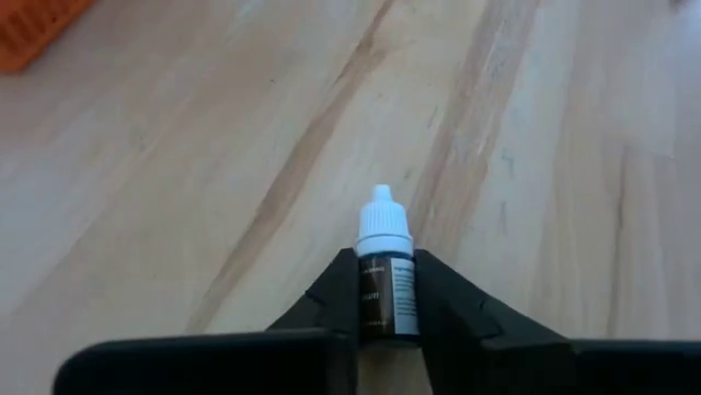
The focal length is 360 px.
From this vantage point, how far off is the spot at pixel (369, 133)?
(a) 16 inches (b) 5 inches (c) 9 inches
b
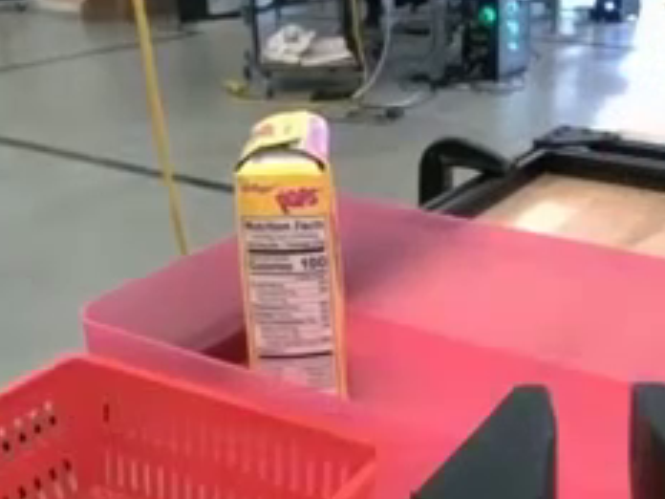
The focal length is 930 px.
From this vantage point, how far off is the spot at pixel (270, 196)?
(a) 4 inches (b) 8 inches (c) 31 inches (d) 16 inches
d
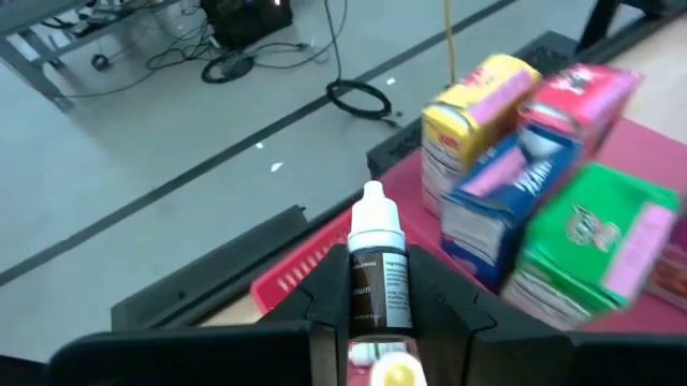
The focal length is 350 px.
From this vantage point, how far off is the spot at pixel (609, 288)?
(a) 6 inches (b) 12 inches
a
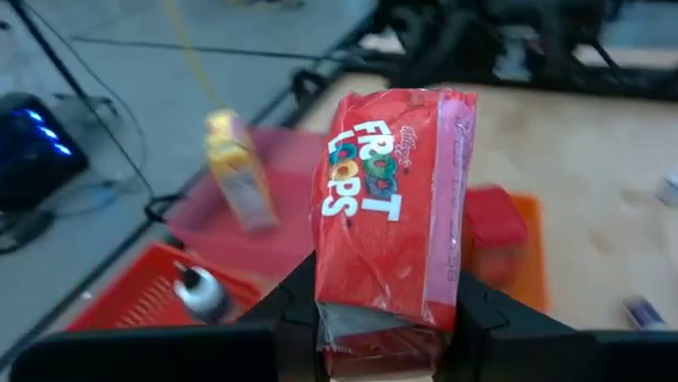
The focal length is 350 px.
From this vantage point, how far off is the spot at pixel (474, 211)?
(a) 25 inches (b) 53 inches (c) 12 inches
c
